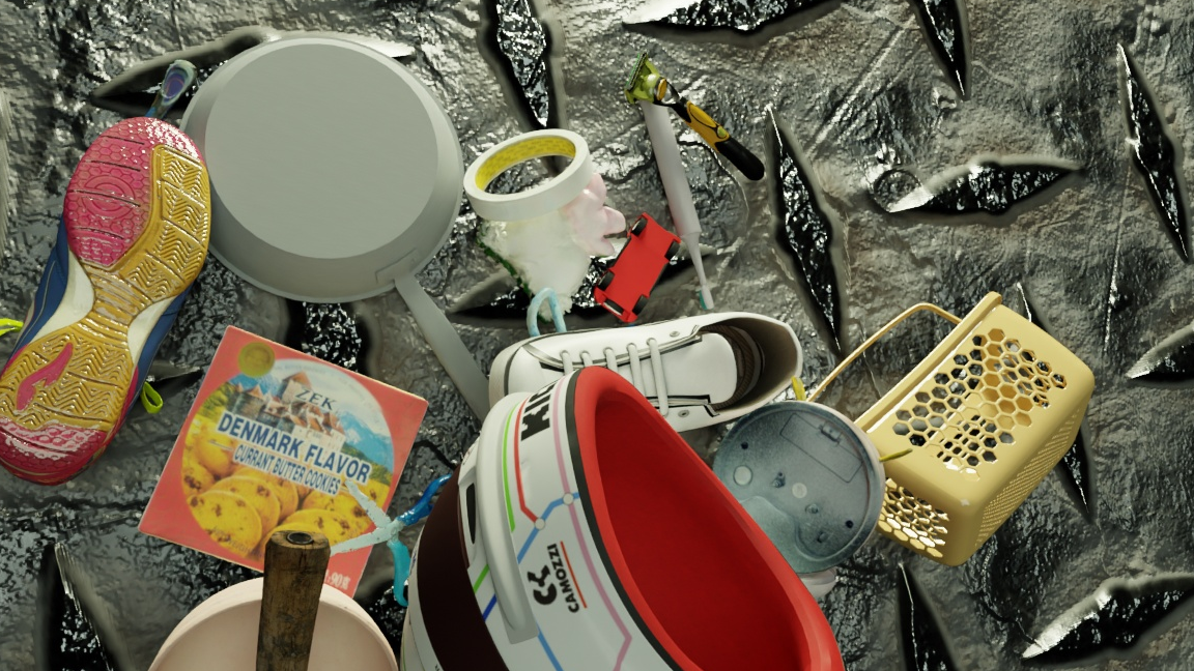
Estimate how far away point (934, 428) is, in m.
0.684
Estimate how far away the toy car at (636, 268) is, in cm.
73.3
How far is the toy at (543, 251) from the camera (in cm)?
71.1
